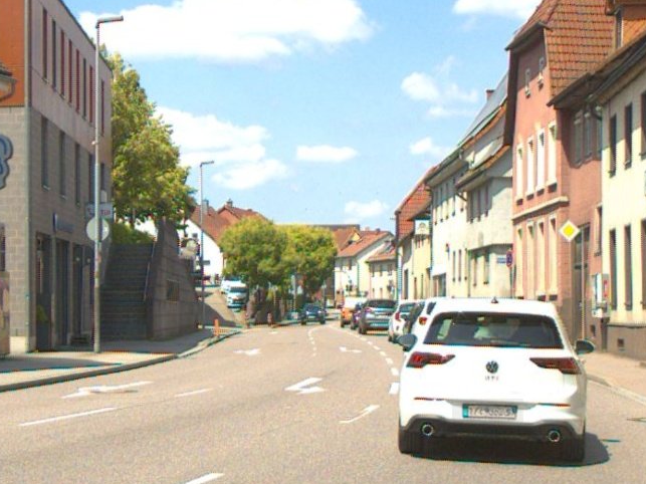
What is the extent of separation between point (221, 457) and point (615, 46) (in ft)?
103

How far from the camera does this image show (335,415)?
20.2 metres

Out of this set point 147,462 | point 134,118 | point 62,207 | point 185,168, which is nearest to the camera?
point 147,462

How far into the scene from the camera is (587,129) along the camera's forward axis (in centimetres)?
4545

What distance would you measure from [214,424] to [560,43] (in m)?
33.6

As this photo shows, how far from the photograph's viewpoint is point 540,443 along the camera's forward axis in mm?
15277

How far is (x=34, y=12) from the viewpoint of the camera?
41.3 meters

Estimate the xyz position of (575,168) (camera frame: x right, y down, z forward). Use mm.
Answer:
(7202, -2013, 47710)

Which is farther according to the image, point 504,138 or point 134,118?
point 134,118

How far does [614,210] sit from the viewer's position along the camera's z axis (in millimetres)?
38981

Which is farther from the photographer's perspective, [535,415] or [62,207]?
[62,207]

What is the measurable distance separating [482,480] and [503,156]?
49.5 meters

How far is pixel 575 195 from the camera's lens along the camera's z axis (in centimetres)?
4737

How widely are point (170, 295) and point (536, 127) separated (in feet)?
64.0

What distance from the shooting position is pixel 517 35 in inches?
2176

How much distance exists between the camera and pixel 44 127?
144ft

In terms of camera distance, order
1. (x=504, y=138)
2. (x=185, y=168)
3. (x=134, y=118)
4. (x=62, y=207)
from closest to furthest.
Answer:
(x=62, y=207)
(x=504, y=138)
(x=134, y=118)
(x=185, y=168)

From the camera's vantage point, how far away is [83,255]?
48.5 m

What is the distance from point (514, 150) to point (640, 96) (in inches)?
835

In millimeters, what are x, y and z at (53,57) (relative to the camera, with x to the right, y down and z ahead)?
(-7608, -4977, 45457)

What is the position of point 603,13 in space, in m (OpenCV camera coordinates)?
(7.43, -5.81, 44.49)

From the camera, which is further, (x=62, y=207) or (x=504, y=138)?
(x=504, y=138)

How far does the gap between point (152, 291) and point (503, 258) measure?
15121 millimetres
